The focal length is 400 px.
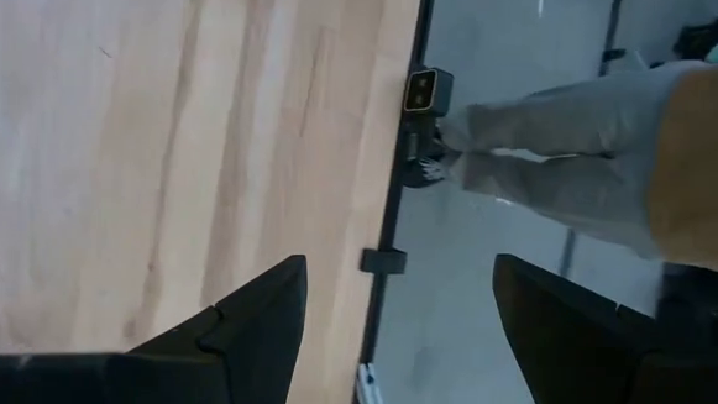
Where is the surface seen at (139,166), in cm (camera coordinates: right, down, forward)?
(-18.5, -3.0, 33.5)

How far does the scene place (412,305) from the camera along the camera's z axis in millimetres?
1559

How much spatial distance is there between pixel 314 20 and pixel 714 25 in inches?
118.15

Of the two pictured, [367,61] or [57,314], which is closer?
[57,314]

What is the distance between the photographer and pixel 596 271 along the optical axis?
2.151 metres

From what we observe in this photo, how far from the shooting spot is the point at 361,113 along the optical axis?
0.431 m

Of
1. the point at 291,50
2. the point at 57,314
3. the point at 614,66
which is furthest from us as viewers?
the point at 614,66

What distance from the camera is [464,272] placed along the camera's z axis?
66.08 inches

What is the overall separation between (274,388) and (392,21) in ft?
1.421

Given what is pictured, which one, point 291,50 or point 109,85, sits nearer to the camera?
point 109,85

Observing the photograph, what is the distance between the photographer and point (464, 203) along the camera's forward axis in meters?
1.630

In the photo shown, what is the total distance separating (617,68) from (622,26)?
8.52 inches

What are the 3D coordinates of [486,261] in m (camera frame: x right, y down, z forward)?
(0.552, 0.257, 1.735)

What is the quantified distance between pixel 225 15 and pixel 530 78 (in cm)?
164.8

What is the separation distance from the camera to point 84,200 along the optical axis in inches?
12.53

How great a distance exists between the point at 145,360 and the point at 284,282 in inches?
1.78

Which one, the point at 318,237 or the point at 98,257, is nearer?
the point at 98,257

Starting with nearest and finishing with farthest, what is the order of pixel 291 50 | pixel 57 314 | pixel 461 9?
pixel 57 314, pixel 291 50, pixel 461 9

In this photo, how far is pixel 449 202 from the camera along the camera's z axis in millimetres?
1586

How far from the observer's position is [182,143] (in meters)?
0.349

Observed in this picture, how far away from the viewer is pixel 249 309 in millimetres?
73

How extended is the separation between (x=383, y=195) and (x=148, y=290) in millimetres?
252

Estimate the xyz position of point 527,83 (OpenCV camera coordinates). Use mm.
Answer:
(721, -510, 1701)
